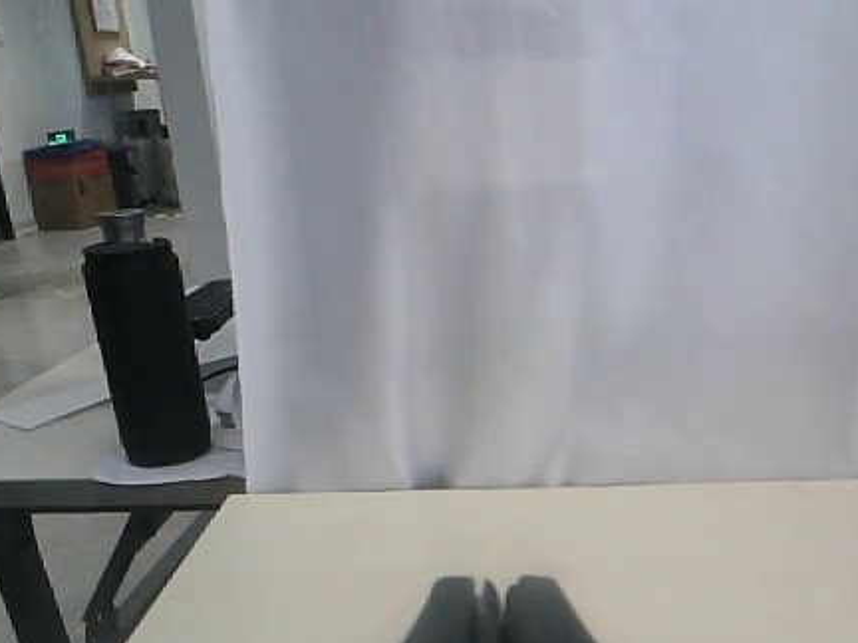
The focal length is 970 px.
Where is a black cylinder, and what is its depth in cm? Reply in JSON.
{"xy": [136, 282], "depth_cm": 74.9}
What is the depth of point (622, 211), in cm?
63.0
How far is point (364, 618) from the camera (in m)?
0.56
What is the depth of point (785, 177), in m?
0.62
